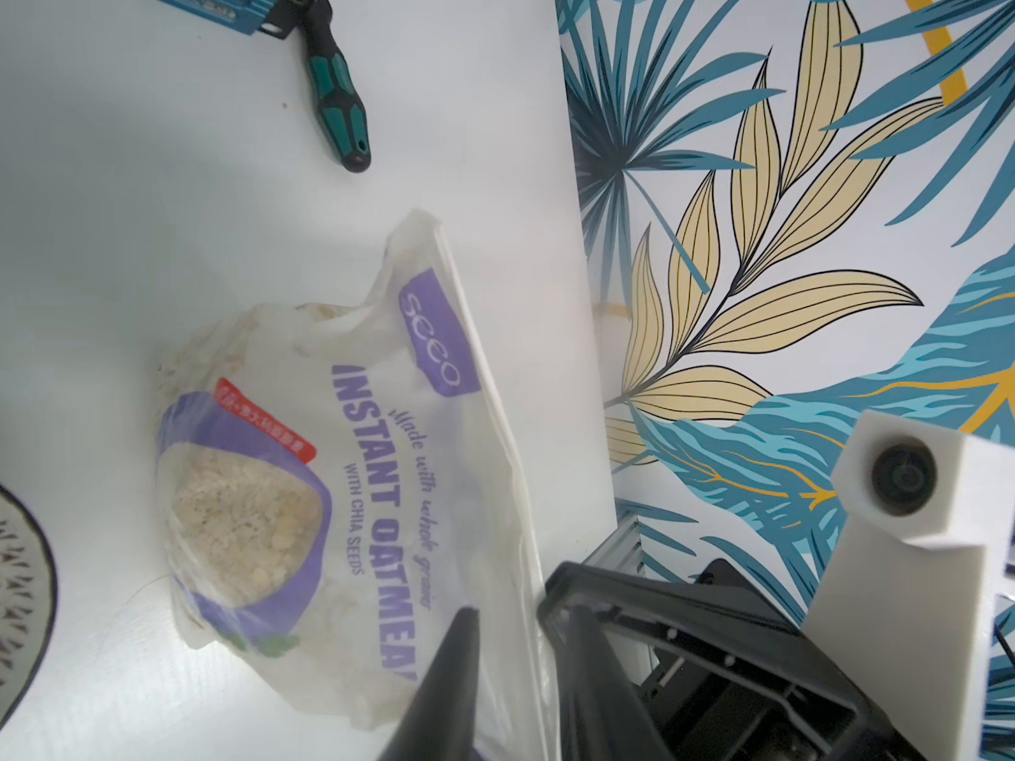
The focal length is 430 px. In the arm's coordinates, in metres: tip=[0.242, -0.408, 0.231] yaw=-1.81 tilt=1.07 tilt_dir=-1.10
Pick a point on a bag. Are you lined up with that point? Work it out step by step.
Bag: at (283, 452)
Spot straight below the gripper: (183, 522)
Offset right in the picture ≈ -0.017 m (as if seen from straight overhead; perspective puts the point's pixel right of the landing spot)
Offset up in the picture ≈ 0.035 m
Picture right, in the arm's axes = (cos(yaw), sin(yaw)) = (cos(-1.81), sin(-1.81)) = (-0.237, -0.972)
Picture up, in the arm's axes = (-sin(yaw), cos(yaw)) = (0.972, -0.237)
Move = offset right × picture right + offset up × picture up = -0.017 × (-0.237, -0.972) + 0.035 × (0.972, -0.237) = (0.038, 0.008) m
New position = tip + move = (0.242, -0.408) + (0.038, 0.008) = (0.280, -0.400) m
Length of the move = √(0.038² + 0.008²) = 0.039 m
Lined up (within 0.02 m)? 0.039 ≥ 0.02, so no
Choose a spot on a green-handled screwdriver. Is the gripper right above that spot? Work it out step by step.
Green-handled screwdriver: at (338, 102)
Spot straight below the gripper: (183, 522)
Offset right in the picture ≈ 0.051 m
Offset up in the picture ≈ 0.241 m
Picture right, in the arm's axes = (cos(yaw), sin(yaw)) = (cos(-1.81), sin(-1.81)) = (-0.237, -0.972)
Picture up, in the arm's axes = (-sin(yaw), cos(yaw)) = (0.972, -0.237)
Move = offset right × picture right + offset up × picture up = 0.051 × (-0.237, -0.972) + 0.241 × (0.972, -0.237) = (0.222, -0.107) m
New position = tip + move = (0.242, -0.408) + (0.222, -0.107) = (0.464, -0.515) m
Length of the move = √(0.222² + (-0.107)²) = 0.246 m
Lined up (within 0.02 m)? 0.246 ≥ 0.02, so no
